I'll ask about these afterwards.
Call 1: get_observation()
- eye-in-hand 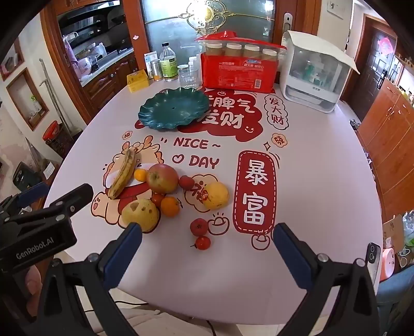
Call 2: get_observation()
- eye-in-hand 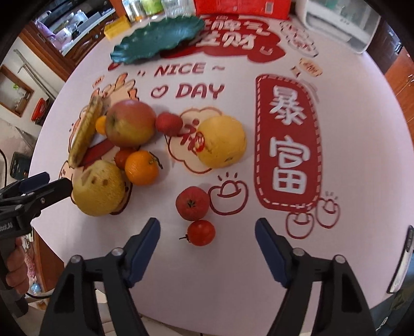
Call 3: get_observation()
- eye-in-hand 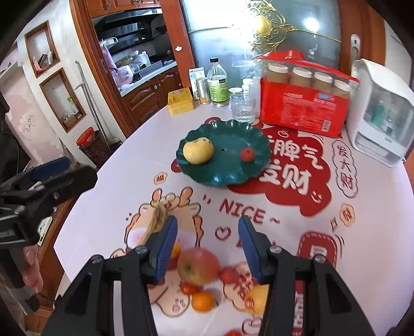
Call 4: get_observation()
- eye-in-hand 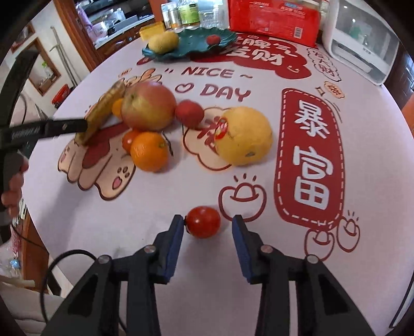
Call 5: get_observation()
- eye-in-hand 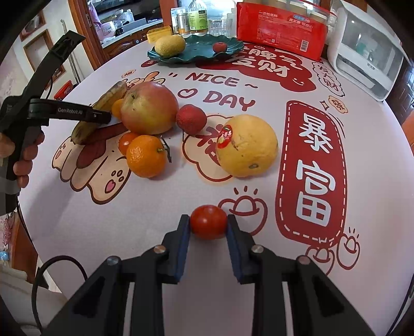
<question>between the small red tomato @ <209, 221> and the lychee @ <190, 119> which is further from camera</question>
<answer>lychee</answer>
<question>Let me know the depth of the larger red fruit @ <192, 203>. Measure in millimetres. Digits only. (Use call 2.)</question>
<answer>150</answer>
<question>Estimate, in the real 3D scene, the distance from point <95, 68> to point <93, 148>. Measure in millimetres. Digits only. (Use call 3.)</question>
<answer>691</answer>
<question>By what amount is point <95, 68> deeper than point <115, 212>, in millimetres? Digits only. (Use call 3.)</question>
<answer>371</answer>
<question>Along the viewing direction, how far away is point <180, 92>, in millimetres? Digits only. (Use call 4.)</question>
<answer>216</answer>
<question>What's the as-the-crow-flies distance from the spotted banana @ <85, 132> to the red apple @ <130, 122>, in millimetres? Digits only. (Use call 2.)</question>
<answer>121</answer>
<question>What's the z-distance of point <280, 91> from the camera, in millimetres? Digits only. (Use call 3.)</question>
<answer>352</answer>
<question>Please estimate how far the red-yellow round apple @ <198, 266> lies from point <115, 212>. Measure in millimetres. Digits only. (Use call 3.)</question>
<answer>280</answer>
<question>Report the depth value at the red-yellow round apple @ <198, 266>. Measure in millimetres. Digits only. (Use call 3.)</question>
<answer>205</answer>
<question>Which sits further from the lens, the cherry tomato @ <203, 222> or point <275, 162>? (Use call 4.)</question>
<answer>point <275, 162></answer>
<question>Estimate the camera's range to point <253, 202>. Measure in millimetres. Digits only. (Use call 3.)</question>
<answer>317</answer>
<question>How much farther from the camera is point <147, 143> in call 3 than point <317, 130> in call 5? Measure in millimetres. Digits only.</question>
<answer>337</answer>
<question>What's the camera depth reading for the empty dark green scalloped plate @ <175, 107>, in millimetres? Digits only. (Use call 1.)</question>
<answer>501</answer>
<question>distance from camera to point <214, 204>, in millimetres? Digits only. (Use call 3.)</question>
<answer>329</answer>
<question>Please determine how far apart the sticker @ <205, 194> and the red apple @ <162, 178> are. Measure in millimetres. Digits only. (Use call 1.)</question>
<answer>90</answer>
